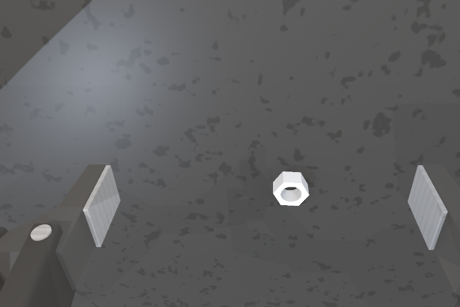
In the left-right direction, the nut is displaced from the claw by two centimetres to the right.
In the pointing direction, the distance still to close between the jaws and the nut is nine centimetres.
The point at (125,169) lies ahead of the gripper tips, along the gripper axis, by ten centimetres.
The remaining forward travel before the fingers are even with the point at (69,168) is ten centimetres.
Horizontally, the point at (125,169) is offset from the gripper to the left.
